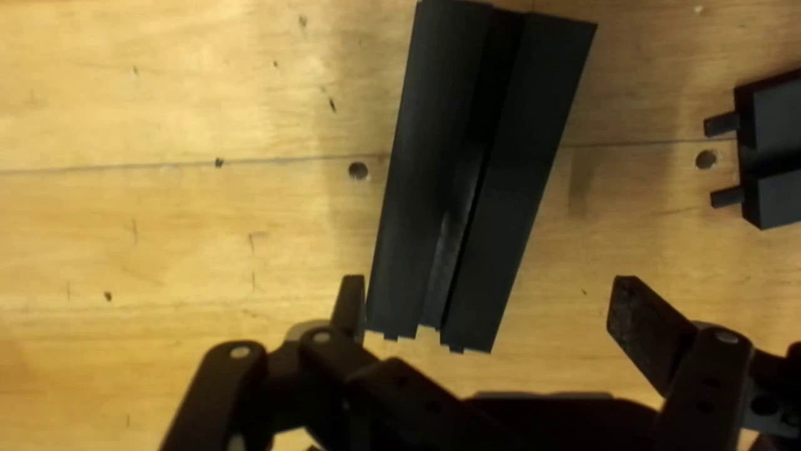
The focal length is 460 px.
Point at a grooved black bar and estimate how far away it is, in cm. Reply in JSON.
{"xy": [557, 38], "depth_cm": 15.6}
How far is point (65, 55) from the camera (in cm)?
21.1
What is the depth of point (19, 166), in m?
0.236
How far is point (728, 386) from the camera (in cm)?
9.0
